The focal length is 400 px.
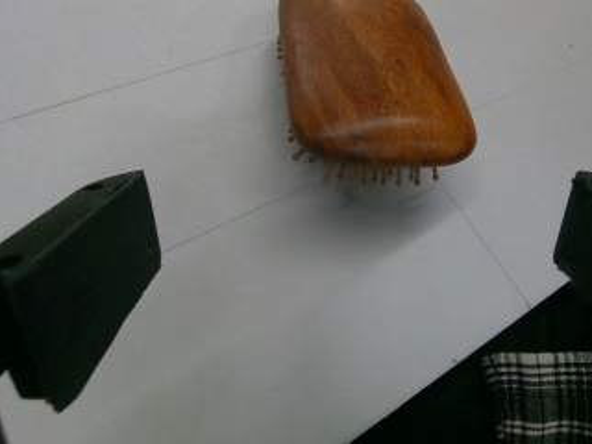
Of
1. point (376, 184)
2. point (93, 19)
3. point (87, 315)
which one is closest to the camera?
point (87, 315)

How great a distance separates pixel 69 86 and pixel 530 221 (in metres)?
0.250

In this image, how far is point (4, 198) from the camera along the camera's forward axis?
7.30 inches

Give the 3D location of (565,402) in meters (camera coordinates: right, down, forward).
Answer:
(0.148, 0.099, 0.207)

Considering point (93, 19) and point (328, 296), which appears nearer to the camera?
point (328, 296)

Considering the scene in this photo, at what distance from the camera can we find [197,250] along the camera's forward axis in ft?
0.607

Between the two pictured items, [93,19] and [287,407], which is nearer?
[287,407]

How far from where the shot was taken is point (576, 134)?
23.5 cm

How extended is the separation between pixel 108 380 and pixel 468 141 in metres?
0.173

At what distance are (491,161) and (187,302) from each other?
0.581ft

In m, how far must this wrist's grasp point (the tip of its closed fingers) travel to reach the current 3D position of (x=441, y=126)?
0.077

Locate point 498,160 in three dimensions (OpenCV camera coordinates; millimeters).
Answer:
(117, -36, 221)

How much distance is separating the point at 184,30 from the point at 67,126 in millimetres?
84

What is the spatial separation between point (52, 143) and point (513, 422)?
27.5 centimetres

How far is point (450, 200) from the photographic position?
0.207 metres

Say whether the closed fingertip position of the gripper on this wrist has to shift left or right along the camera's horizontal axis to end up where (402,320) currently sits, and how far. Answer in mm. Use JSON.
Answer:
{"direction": "right", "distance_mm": 35}

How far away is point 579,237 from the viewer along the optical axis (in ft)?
0.262

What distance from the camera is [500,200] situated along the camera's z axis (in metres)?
0.211

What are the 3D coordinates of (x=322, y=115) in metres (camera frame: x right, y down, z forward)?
(0.011, -0.042, 0.158)

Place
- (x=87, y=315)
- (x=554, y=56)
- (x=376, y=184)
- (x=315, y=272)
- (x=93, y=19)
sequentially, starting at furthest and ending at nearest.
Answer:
1. (x=554, y=56)
2. (x=93, y=19)
3. (x=376, y=184)
4. (x=315, y=272)
5. (x=87, y=315)

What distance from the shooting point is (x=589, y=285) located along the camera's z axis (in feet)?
0.259

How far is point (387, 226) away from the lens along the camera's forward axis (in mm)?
198

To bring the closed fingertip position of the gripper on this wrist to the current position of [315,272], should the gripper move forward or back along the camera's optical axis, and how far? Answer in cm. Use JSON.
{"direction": "forward", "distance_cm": 7.9}

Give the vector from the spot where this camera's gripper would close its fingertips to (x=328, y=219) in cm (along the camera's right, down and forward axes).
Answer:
(0.2, 0.3, 9.0)

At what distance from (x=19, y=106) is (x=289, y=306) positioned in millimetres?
162

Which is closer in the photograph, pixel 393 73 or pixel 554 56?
pixel 393 73

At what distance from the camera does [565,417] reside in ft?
0.674
